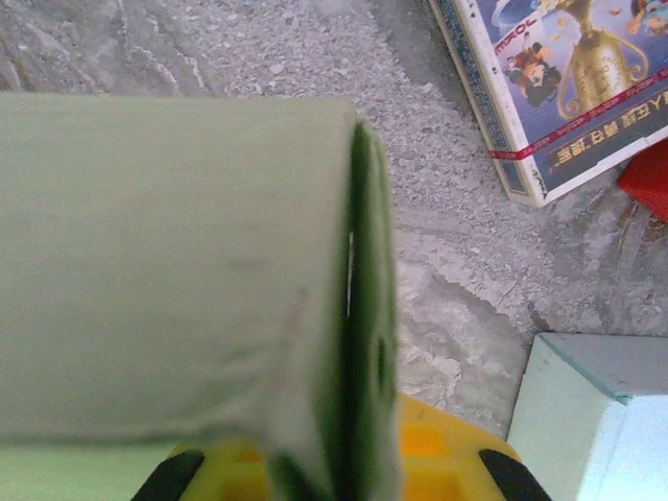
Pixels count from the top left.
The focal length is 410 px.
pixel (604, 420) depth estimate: 12.5 centimetres
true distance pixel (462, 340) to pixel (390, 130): 8.3 centimetres
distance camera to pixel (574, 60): 11.3 centimetres
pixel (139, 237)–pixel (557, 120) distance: 12.7 centimetres
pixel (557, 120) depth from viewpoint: 11.8 centimetres
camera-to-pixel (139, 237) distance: 12.0 centimetres
